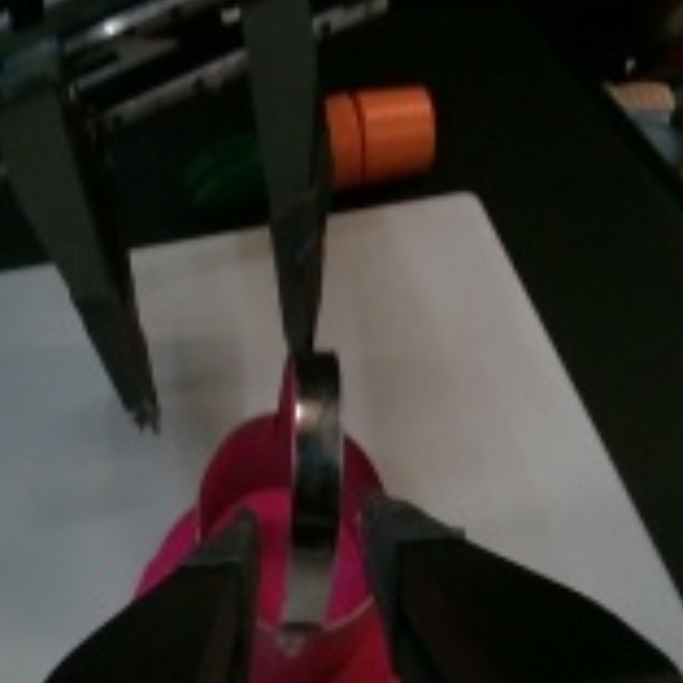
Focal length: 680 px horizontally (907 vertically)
Would you say the point at (x=371, y=385) lies more than 64 centimeters from where the camera is?

Nope.

Are the camera and the point at (x=445, y=276) less than 10 centimeters apart?

Nope.

How far back from the lens is the point at (x=545, y=467) in centimeters?

24.2 centimeters.

Give the depth of the point at (x=376, y=550) relative to the camera. Give it in centimeters.

13.2 centimeters.

Which sits closer to the camera, the point at (x=545, y=171) or the point at (x=628, y=502), in this frame?

The point at (x=628, y=502).

In this image, is the point at (x=54, y=476) over 60 centimeters away from the camera?

Nope.

Judging from the image, how far is the point at (x=628, y=502) from the point at (x=545, y=467) in centimeters?

2.8 centimeters.

